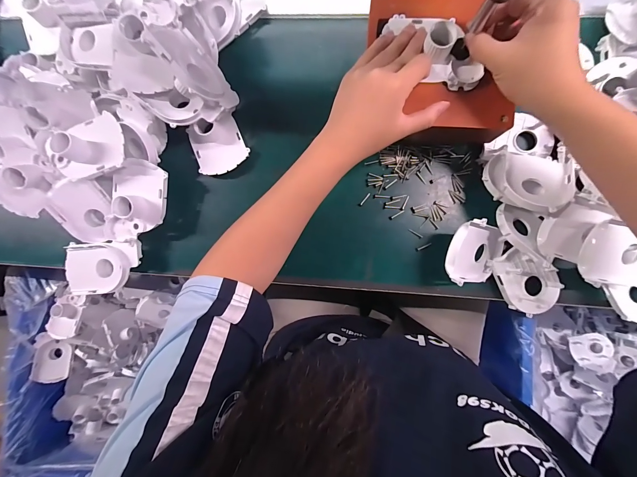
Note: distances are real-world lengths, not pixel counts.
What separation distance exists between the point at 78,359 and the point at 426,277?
72.5 centimetres

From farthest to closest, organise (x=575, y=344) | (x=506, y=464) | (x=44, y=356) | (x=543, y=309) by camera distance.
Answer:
(x=575, y=344)
(x=44, y=356)
(x=543, y=309)
(x=506, y=464)

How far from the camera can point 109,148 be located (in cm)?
32.7

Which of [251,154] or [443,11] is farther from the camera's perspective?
[251,154]

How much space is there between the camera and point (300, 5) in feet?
1.282

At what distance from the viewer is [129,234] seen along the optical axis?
359mm

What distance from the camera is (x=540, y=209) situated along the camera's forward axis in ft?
0.938

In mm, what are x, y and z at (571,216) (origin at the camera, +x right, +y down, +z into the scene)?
(263, -23, 298)

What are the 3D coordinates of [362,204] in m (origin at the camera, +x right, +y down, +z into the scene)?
(0.056, -0.043, 0.365)

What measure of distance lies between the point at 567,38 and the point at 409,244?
0.747 ft

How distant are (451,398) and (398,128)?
23.7 cm

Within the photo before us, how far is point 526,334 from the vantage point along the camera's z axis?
0.499m

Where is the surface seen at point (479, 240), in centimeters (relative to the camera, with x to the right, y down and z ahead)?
(18.2, 0.2, 32.4)

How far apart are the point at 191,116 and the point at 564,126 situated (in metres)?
0.370

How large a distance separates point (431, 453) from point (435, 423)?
2.0cm

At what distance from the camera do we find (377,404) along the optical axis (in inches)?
9.19

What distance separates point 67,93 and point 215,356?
364mm

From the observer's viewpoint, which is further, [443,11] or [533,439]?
[443,11]

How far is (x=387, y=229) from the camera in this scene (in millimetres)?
364

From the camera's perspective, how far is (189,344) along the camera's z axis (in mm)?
249

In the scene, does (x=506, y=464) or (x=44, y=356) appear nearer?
(x=506, y=464)

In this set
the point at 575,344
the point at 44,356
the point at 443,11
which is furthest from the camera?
the point at 575,344

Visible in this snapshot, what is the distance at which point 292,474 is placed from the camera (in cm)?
17.8
